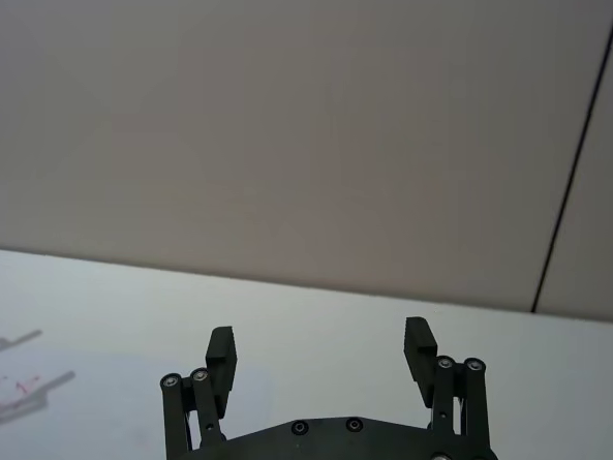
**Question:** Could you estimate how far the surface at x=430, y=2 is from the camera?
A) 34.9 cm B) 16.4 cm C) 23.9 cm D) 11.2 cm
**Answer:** A)

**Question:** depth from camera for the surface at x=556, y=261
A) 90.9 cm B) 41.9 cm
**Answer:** B)

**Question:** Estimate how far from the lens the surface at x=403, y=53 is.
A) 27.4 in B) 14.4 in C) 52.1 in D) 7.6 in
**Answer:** B)

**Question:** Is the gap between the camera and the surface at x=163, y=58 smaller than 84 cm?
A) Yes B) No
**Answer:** A)

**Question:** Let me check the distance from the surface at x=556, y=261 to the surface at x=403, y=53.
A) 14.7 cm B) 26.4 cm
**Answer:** B)

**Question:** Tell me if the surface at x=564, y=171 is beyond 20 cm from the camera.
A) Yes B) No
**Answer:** A)

